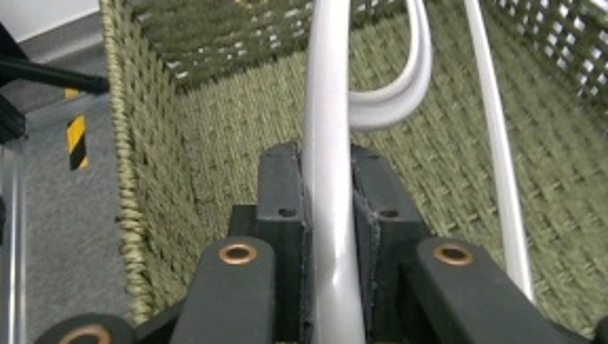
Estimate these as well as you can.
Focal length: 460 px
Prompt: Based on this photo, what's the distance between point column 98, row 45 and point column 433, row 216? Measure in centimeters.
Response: About 138.8 centimeters

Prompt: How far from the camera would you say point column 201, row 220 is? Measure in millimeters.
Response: About 289 millimeters

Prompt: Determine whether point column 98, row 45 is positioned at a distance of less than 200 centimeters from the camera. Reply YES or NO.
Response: YES

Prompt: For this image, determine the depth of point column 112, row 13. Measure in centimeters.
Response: About 23.8 centimeters

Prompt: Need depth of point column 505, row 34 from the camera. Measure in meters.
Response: About 0.334 meters

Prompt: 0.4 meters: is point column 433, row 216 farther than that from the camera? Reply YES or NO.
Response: NO

